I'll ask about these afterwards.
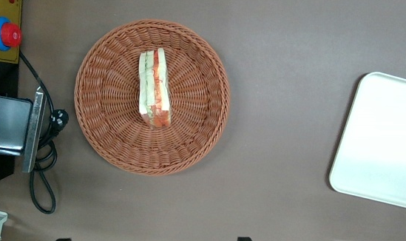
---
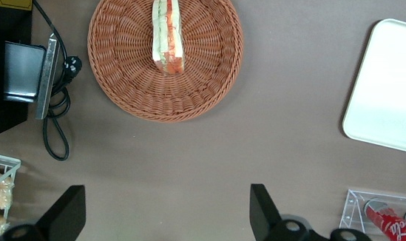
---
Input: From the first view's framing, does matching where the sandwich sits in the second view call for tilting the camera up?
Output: no
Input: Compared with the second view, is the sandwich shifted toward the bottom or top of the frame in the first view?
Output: bottom
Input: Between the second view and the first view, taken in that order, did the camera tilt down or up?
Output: up
